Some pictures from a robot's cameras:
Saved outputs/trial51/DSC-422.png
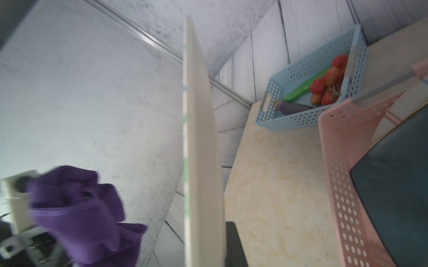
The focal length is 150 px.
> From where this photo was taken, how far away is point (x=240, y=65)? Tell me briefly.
Point (x=240, y=65) has a depth from the camera of 64.4 cm.
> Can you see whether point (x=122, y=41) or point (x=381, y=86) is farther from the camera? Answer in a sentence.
Given point (x=122, y=41) and point (x=381, y=86), the farther one from the lens is point (x=122, y=41).
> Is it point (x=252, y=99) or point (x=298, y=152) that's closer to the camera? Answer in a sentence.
Of point (x=298, y=152) and point (x=252, y=99), the one nearer the lens is point (x=298, y=152).
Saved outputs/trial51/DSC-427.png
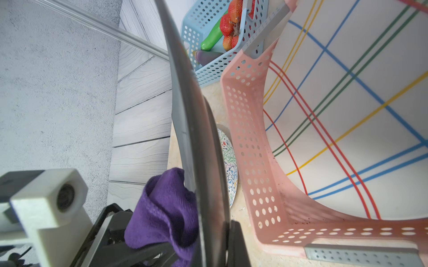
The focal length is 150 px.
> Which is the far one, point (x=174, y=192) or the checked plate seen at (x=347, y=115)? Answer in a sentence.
Given point (x=174, y=192) and the checked plate seen at (x=347, y=115), the farther one from the lens is the checked plate seen at (x=347, y=115).
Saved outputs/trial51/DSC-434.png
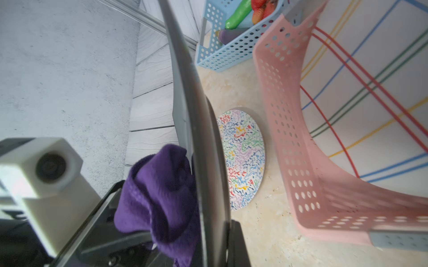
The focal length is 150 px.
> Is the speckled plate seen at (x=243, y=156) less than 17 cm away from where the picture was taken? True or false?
false
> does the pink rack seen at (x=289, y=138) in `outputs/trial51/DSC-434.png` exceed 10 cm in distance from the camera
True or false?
true
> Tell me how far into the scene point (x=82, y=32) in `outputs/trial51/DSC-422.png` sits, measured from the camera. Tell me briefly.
Measured from the camera, point (x=82, y=32) in `outputs/trial51/DSC-422.png` is 55.2 cm away.
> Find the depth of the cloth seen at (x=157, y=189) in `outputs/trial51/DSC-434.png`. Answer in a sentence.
The cloth seen at (x=157, y=189) in `outputs/trial51/DSC-434.png` sits 8.7 cm from the camera.
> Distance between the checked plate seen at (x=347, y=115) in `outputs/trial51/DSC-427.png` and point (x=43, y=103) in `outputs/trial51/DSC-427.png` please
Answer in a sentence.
The distance from the checked plate seen at (x=347, y=115) in `outputs/trial51/DSC-427.png` to point (x=43, y=103) in `outputs/trial51/DSC-427.png` is 73.1 cm.
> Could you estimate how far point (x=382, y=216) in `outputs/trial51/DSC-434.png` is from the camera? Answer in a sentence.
The image puts point (x=382, y=216) in `outputs/trial51/DSC-434.png` at a depth of 15.9 cm.
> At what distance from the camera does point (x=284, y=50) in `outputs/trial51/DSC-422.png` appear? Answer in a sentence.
The camera sees point (x=284, y=50) in `outputs/trial51/DSC-422.png` at a depth of 51.2 cm.
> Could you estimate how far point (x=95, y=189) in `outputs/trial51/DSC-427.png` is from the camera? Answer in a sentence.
Along the camera's viewing axis, point (x=95, y=189) in `outputs/trial51/DSC-427.png` is 55.2 cm out.
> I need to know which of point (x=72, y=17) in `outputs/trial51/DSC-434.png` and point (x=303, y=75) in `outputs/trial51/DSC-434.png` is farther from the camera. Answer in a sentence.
Comparing point (x=72, y=17) in `outputs/trial51/DSC-434.png` with point (x=303, y=75) in `outputs/trial51/DSC-434.png`, the object at greater depth is point (x=72, y=17) in `outputs/trial51/DSC-434.png`.
